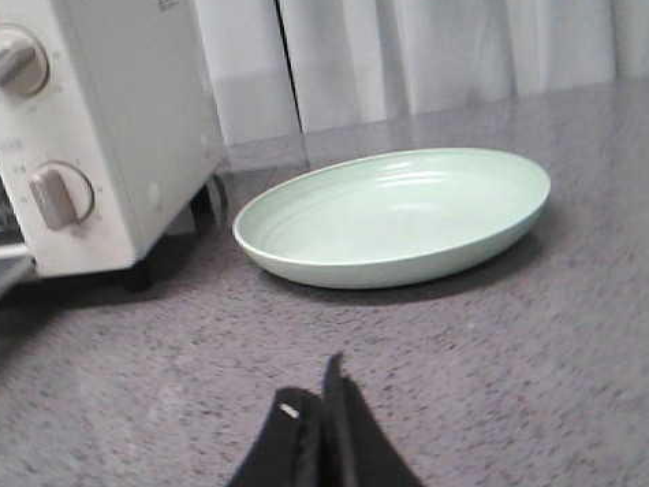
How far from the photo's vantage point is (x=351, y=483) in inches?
3.20

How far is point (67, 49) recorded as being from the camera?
34.6 centimetres

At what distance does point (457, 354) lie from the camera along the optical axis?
30.3cm

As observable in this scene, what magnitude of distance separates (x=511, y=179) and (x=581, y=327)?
0.520 feet

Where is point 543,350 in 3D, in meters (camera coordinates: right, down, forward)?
(0.095, 0.047, 0.296)

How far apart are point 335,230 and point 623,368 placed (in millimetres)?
219

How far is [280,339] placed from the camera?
13.44 inches

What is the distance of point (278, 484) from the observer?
3.18 inches

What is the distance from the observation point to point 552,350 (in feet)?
0.966

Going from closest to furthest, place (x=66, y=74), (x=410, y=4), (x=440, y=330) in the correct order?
(x=440, y=330), (x=66, y=74), (x=410, y=4)

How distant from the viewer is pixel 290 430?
0.310ft

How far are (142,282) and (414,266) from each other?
18.1cm

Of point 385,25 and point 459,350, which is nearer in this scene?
point 459,350

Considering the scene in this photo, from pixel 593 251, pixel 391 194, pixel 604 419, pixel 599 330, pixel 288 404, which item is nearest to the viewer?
pixel 288 404

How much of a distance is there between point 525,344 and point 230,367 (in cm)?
13.8

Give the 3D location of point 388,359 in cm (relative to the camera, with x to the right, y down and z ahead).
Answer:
(2.9, 5.3, 30.9)

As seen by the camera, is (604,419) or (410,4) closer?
(604,419)

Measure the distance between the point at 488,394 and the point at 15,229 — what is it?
327 millimetres

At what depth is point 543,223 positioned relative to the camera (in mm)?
421

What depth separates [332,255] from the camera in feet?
1.367

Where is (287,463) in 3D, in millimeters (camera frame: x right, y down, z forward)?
(-5, 28, 86)

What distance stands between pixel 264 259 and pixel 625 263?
0.190 m
